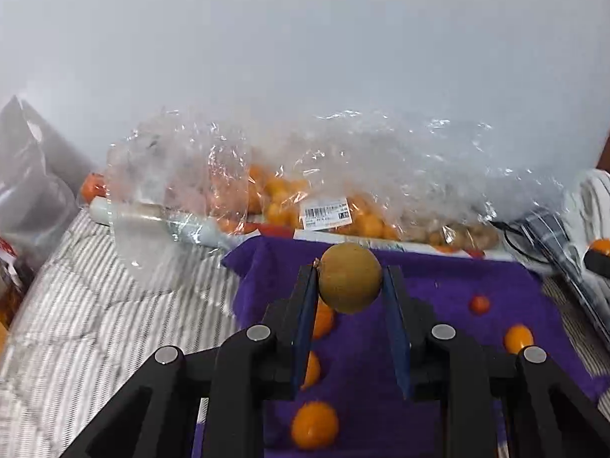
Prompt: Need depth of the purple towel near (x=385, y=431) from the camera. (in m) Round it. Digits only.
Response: 0.18

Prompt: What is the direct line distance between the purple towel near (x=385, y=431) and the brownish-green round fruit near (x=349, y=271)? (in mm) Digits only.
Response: 167

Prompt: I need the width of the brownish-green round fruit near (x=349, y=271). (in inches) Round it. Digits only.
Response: 1

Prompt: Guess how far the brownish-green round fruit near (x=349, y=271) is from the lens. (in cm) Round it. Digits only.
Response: 11

